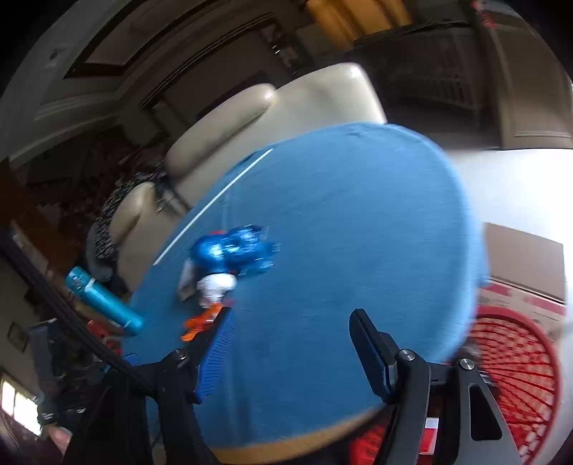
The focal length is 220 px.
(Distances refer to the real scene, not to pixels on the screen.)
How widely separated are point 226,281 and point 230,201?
1.157 feet

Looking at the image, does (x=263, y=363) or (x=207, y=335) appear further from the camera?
(x=263, y=363)

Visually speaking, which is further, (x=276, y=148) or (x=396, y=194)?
(x=276, y=148)

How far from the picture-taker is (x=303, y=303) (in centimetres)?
24.1

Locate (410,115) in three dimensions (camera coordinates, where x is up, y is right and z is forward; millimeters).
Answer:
(1390, 1219, 1663)

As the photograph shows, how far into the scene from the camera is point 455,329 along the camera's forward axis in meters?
0.136

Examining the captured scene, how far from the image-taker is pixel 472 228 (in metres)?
0.178

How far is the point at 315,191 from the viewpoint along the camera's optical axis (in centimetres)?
38.0

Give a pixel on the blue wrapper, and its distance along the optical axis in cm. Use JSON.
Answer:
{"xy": [233, 250], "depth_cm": 30.5}

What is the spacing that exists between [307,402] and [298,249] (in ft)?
0.645

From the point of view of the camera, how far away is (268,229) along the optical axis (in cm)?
38.0

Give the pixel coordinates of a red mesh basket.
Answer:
(512,365)

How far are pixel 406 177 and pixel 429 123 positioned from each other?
1887 millimetres

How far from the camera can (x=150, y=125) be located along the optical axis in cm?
352.4

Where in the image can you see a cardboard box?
(523, 265)

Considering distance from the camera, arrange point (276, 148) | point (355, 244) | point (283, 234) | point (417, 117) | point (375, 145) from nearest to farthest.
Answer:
1. point (355, 244)
2. point (283, 234)
3. point (375, 145)
4. point (276, 148)
5. point (417, 117)

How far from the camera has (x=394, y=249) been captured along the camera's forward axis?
0.219 m

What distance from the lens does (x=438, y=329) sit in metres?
0.144

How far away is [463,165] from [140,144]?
18.422ft

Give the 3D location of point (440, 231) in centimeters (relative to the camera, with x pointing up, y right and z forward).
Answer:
(2.2, 16.2, 19.7)
